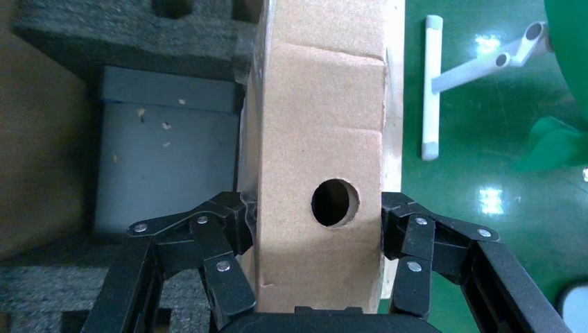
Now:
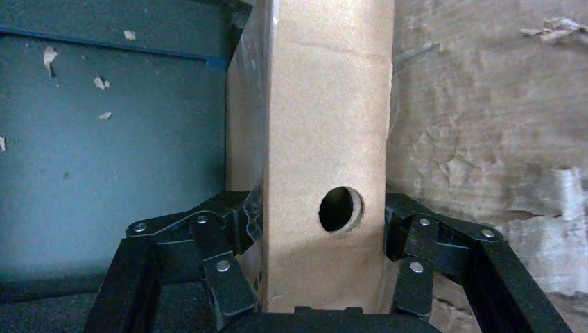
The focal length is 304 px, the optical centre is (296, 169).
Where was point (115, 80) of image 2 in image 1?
[173, 124]
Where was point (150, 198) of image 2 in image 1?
[187, 194]
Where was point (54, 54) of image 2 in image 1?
[143, 110]
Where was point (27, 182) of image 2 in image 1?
[123, 179]
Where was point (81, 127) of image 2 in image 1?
[153, 151]
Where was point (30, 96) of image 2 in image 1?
[130, 133]
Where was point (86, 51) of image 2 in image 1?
[159, 108]
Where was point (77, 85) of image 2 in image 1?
[153, 127]
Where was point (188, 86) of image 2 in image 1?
[214, 128]
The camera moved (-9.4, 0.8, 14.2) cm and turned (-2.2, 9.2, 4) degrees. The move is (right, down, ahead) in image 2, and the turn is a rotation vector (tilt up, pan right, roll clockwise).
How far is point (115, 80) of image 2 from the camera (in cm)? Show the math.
Same point in image 1: (173, 124)
Lens distortion: small
With the camera's turn undone = (173, 124) rotated by (2.2, -9.2, -4) degrees = (107, 119)
Disparity in y = 119 - 80 = 39 px
Pixels from centre = 119 - 169 = -50 px
Depth = (focal length * move down - pixels from centre * move ahead) / disparity = (304 * 0.8 - (-50) * 14.2) / 39 = (243.2 - (-710)) / 39 = 953.2 / 39 = 24.4 cm
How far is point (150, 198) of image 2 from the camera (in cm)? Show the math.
Same point in image 1: (187, 194)
Lens distortion: small
With the camera's turn undone = (187, 194) rotated by (2.2, -9.2, -4) degrees = (130, 194)
Disparity in x = 130 - 150 = -20 px
Pixels from centre = 130 - 296 = -166 px
Depth = (focal length * move right - pixels from centre * move ahead) / disparity = (304 * (-9.4) - (-166) * 14.2) / (-20) = (-2857.6 - (-2357.2)) / (-20) = -500.4 / (-20) = 25.0 cm
